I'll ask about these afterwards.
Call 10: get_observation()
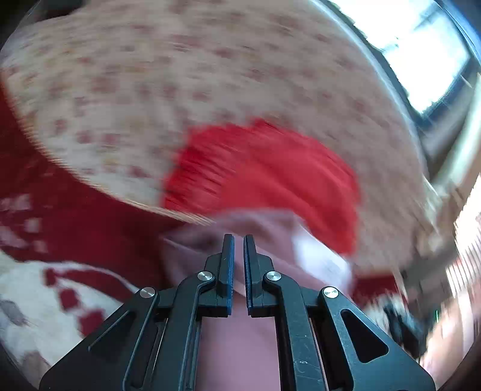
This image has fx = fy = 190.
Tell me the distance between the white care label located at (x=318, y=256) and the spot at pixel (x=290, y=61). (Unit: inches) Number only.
14.2
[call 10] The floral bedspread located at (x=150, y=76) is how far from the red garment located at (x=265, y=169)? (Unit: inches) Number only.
10.1
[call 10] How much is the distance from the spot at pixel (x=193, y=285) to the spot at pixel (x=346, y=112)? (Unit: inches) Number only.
17.3
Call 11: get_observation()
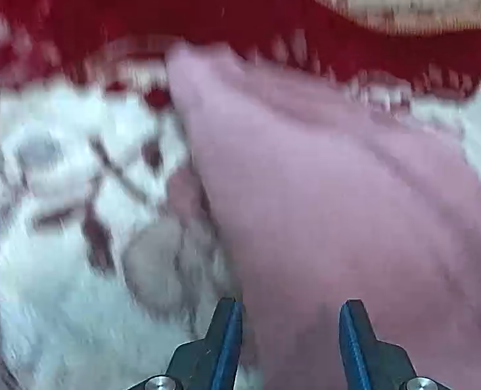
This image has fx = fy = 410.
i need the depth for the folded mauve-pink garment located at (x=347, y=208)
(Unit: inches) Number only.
8.2
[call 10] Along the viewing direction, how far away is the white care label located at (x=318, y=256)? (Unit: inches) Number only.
9.7
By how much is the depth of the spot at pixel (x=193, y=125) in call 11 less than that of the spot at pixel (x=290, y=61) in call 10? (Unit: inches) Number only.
1.7
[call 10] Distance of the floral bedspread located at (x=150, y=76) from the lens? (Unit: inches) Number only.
9.7
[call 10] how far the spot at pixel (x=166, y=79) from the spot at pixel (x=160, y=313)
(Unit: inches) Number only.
13.0
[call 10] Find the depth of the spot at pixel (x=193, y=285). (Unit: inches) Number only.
2.8
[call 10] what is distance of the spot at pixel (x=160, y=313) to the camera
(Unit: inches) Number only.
2.4
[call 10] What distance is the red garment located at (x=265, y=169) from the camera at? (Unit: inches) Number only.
9.6
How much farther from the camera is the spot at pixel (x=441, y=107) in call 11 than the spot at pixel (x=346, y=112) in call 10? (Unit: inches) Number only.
5.6
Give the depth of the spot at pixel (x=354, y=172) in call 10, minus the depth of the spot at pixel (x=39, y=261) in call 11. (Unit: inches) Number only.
9.4
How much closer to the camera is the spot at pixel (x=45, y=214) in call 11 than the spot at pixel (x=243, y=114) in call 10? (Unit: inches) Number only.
4.6
